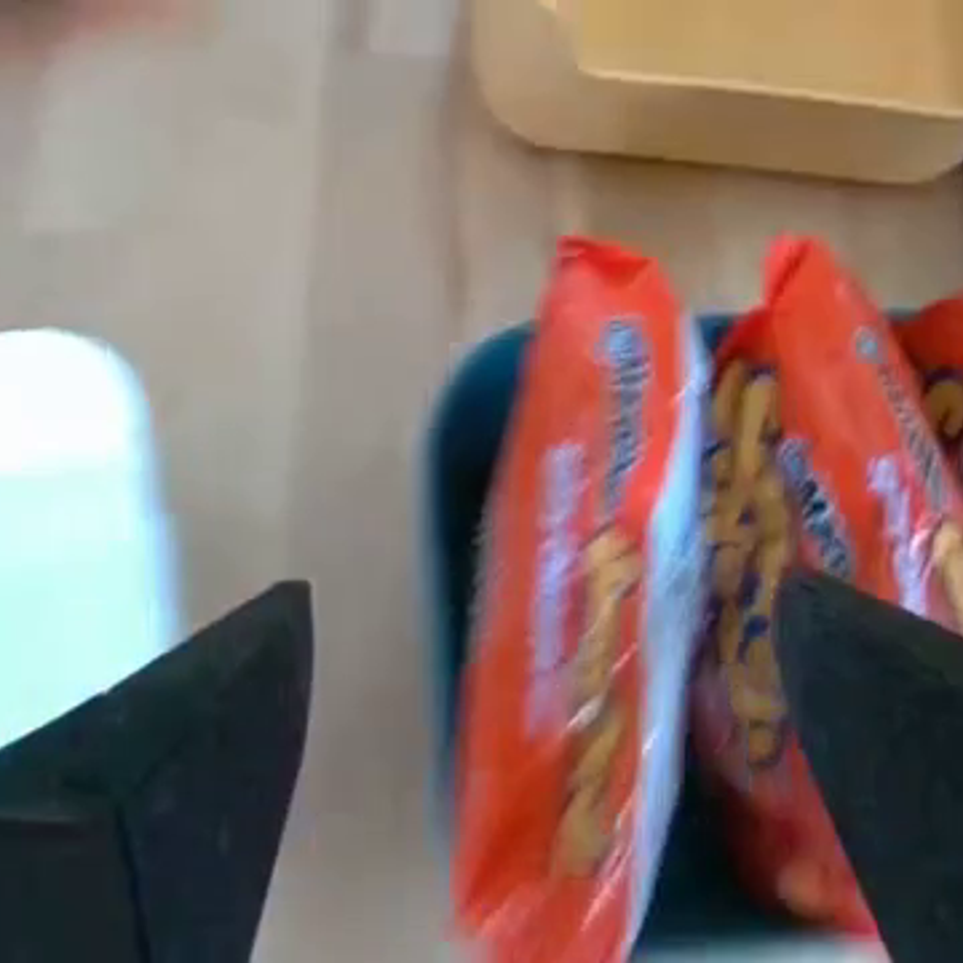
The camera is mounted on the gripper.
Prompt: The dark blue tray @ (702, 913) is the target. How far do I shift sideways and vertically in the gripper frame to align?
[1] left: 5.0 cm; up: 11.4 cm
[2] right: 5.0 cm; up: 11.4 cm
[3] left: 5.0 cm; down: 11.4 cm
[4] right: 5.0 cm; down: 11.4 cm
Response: 4

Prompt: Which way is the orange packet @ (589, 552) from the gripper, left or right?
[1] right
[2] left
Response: 1

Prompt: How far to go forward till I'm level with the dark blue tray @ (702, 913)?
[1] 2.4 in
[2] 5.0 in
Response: 1

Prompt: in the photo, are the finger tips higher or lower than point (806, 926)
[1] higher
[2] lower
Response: 1

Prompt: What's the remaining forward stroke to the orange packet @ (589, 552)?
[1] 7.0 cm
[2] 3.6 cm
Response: 2

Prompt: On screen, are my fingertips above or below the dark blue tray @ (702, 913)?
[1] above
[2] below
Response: 1

